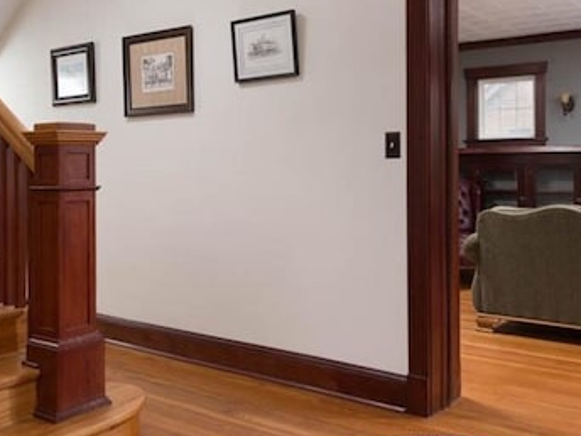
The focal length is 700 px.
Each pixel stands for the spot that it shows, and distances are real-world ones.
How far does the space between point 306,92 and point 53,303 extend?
140 cm

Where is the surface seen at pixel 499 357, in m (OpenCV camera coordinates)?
(1.10, 0.73, 3.66)

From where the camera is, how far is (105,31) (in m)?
4.02

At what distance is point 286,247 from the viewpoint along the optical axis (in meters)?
3.30

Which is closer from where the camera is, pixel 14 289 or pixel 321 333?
pixel 14 289

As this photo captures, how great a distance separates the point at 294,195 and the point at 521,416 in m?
1.35

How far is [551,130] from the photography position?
285 inches

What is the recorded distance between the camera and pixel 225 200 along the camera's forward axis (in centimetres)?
354

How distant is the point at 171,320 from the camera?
383 cm

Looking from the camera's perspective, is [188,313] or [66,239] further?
[188,313]

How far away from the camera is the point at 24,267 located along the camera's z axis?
8.73ft

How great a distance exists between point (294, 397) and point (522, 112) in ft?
17.6

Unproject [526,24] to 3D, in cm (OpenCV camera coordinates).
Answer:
(229, -188, 653)

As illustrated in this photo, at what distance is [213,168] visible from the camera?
3575 millimetres

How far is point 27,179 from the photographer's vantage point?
2.57 metres

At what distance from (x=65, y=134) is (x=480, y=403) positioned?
1.96 metres

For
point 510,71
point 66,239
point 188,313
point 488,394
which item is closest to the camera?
point 66,239

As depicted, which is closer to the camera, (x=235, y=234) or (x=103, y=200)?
(x=235, y=234)

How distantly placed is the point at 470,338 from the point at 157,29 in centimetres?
246

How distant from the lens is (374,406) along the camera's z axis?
293 cm

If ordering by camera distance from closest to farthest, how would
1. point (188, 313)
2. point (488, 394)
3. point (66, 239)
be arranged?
1. point (66, 239)
2. point (488, 394)
3. point (188, 313)

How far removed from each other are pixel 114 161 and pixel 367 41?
182cm

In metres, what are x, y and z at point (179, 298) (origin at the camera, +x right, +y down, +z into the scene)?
(-0.57, 0.41, 3.78)
